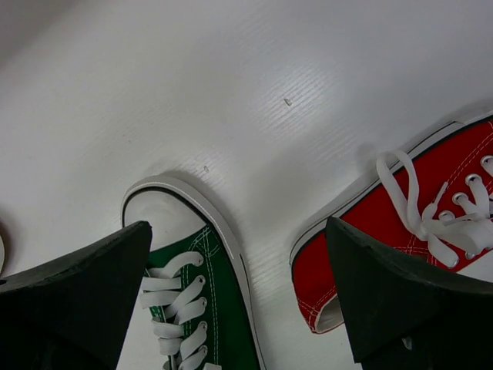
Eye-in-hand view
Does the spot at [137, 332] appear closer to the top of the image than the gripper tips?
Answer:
No.
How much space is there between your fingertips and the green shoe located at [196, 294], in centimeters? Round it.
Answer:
Roughly 11 centimeters.
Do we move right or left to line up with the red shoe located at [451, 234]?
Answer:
Confirmed: right.
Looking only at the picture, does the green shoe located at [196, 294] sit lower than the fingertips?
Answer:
Yes.
